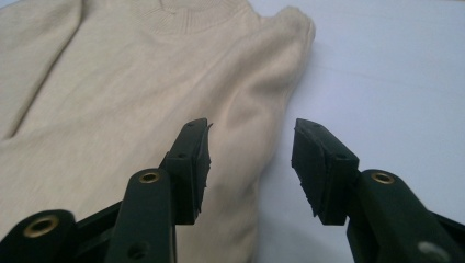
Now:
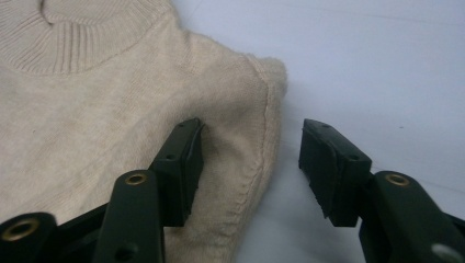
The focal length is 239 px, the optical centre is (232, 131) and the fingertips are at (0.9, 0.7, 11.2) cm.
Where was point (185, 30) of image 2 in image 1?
[258, 14]
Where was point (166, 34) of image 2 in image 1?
[246, 15]
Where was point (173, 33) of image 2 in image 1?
[251, 15]
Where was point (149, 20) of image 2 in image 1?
[235, 9]
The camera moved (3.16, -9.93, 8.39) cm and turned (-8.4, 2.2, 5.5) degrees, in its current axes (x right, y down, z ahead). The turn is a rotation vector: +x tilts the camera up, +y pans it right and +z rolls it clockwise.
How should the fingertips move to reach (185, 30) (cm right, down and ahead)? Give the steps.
In image 1: (258, 14)
Lens distortion: small
With the camera's turn undone = (258, 14) rotated by (8.4, -2.2, -5.5) degrees = (237, -34)
Shift in y = -34 − 30 = -64 px
Pixels from centre = -34 − 131 = -165 px
Depth = (focal length × move down − pixels from centre × move ahead) ÷ shift = (239 × (-9.93) − (-165) × 8.39) ÷ (-64) = (-2373.27 − (-1384.35)) ÷ (-64) = -988.92 ÷ (-64) = 15.5 cm
Right of the camera = (x − centre x) × depth ÷ focal length = (185 − 232) × 15.5 ÷ 239 = -3.0 cm
Down from the camera = (y − centre y) × depth ÷ focal length = (30 − 131) × 15.5 ÷ 239 = -6.6 cm
From the fingertips = (right, down, depth) − fingertips = (-3.0, -6.6, 15.5) − (0.9, 0.7, 11.2) = (-3.9, -7.3, 4.3) cm
Between the fingers? no
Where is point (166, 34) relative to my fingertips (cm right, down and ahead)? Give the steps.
In image 1: (246, 15)
Lens distortion: small
With the camera's turn undone = (246, 15) rotated by (8.4, -2.2, -5.5) degrees = (224, -32)
Shift in y = -32 − 34 = -66 px
Pixels from centre = -32 − 131 = -163 px
Depth = (focal length × move down − pixels from centre × move ahead) ÷ shift = (239 × (-9.93) − (-163) × 8.39) ÷ (-66) = (-2373.27 − (-1367.57)) ÷ (-66) = -1005.7 ÷ (-66) = 15.2 cm
Right of the camera = (x − centre x) × depth ÷ focal length = (166 − 232) × 15.2 ÷ 239 = -4.2 cm
Down from the camera = (y − centre y) × depth ÷ focal length = (34 − 131) × 15.2 ÷ 239 = -6.2 cm
From the fingertips = (right, down, depth) − fingertips = (-4.2, -6.2, 15.2) − (0.9, 0.7, 11.2) = (-5.1, -6.9, 4.0) cm
Between the fingers? no
